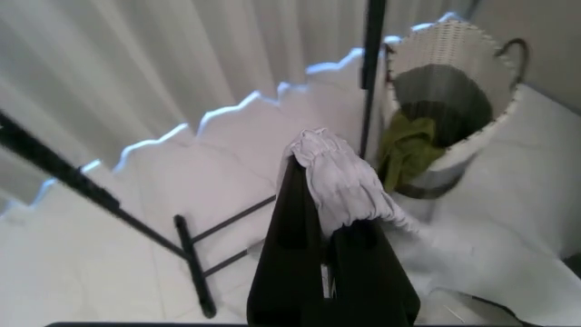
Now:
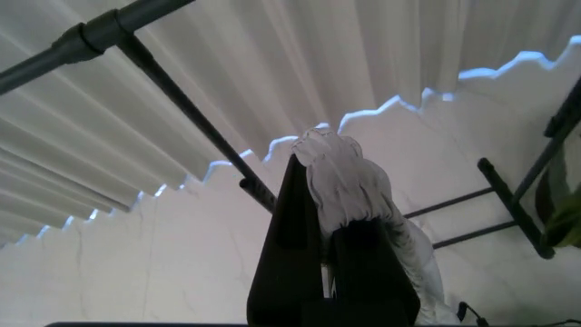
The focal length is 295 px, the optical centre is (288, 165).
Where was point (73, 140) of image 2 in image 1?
out of view
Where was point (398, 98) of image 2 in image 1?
[257, 93]
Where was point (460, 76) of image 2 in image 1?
[308, 70]
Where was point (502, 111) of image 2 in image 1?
[346, 96]
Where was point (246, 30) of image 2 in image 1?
[55, 3]
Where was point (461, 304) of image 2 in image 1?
hidden
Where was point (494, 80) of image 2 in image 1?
[338, 71]
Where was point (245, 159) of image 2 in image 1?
[94, 174]
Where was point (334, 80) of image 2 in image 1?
[184, 72]
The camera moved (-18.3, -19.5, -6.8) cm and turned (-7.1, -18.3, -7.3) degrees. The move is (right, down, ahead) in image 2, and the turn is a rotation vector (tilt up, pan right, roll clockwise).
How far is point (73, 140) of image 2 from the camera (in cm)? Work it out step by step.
Match in image 1: out of view, so can't triangulate
Depth ~ 132.6 cm
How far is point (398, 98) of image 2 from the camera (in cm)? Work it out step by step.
Match in image 1: (257, 93)
Lens distortion: small
Without the rotation = (257, 93) rotated by (7.1, 18.3, 7.3) degrees = (366, 53)
Disparity in y = 53 - 98 = -45 px
Pixels from centre = 53 - 165 = -112 px
Depth = (focal length * move down - pixels from centre * move ahead) / disparity = (295 * (-19.5) - (-112) * (-6.8)) / (-45) = (-5752.5 - 761.6) / (-45) = -6514.1 / (-45) = 144.8 cm
